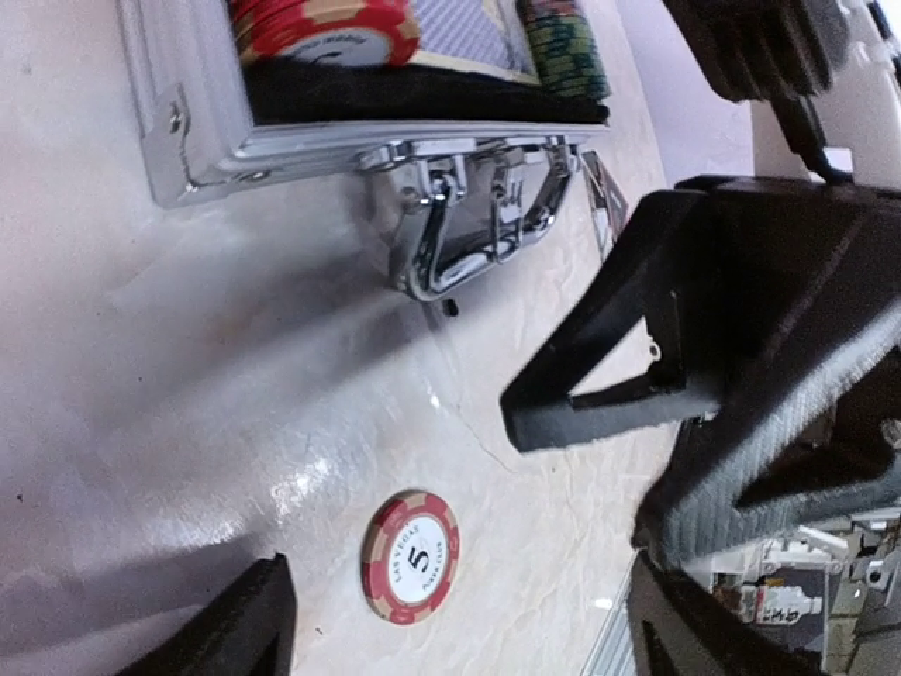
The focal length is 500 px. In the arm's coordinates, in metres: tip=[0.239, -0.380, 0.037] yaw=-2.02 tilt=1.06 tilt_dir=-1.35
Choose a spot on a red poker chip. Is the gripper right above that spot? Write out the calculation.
Red poker chip: pixel (411, 549)
Where the gripper would land: (345, 554)
Error right in the picture ≈ 0.025 m
Error up in the picture ≈ -0.005 m
Picture right, in the arm's axes = (cos(yaw), sin(yaw)) = (cos(-2.02), sin(-2.02)) = (-0.434, -0.901)
Picture up, in the arm's axes = (-sin(yaw), cos(yaw)) = (0.901, -0.434)
Move = error right × picture right + error up × picture up = 0.025 × (-0.434, -0.901) + (-0.005) × (0.901, -0.434) = (-0.015, -0.020) m
Goal = tip + move = (0.239, -0.380) + (-0.015, -0.020) = (0.224, -0.400) m
Distance to move = √((-0.015)² + (-0.020)²) = 0.025 m
Lined up (within 0.02 m)? 0.025 ≥ 0.02, so no
